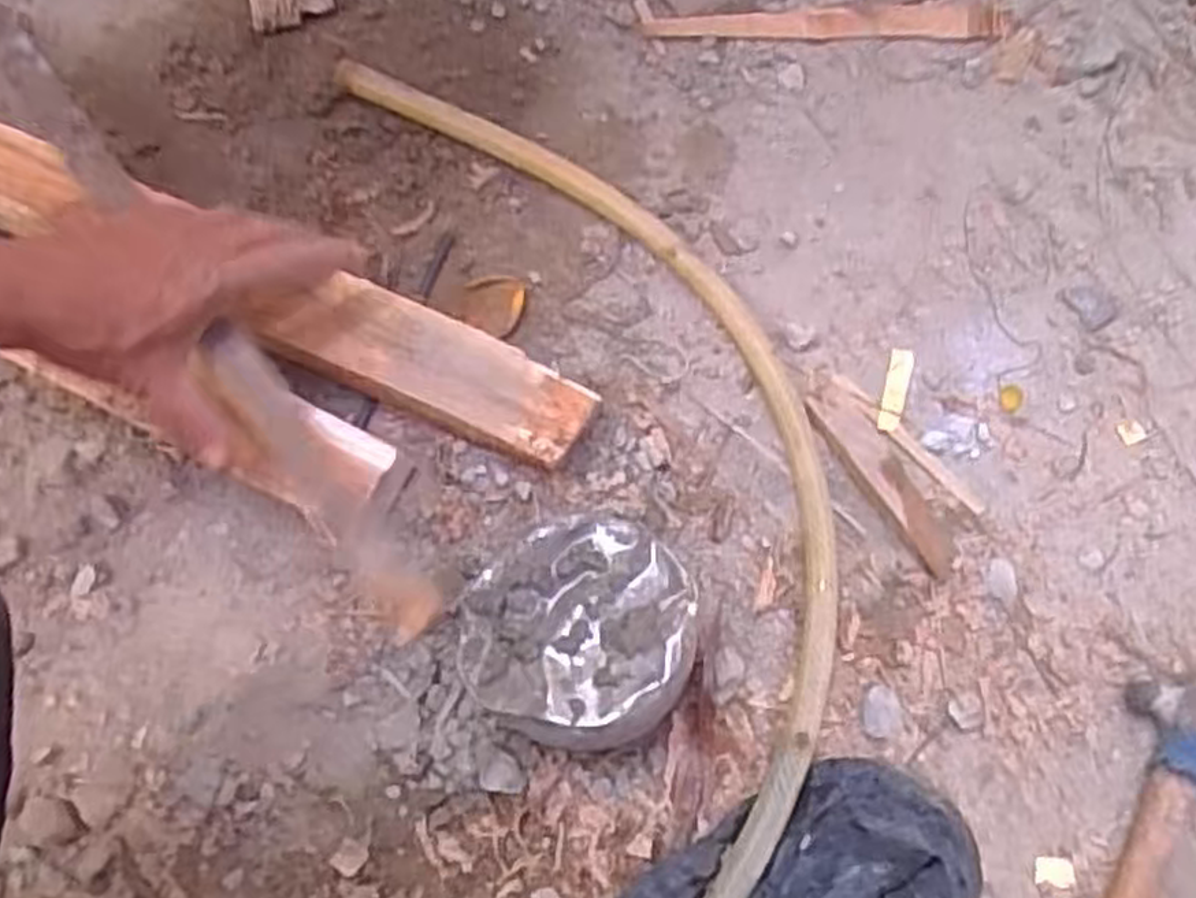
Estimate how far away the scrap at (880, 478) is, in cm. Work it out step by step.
Edges: (814, 379), (949, 574)
Real size ≈ 15.0 cm
Size in pixels = √((949 - 814)² + (574 - 379)²) = 237 px
Focal length ≈ 990 px
Depth = focal length × real size / size in pixels = 990 × 15.0 / 237 = 62.7 cm
